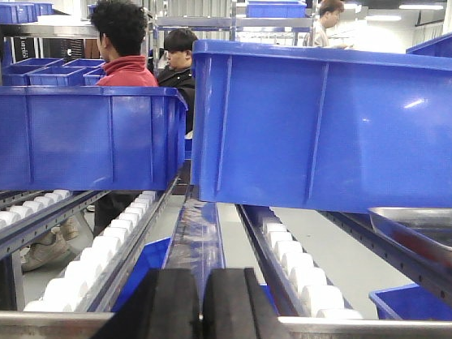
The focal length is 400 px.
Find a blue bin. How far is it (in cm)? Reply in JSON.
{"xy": [75, 138], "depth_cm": 66.4}
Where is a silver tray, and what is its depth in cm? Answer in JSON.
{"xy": [439, 226], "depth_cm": 40.0}
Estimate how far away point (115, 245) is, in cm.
39.2
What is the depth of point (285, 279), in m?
0.317
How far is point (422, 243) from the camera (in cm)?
32.1
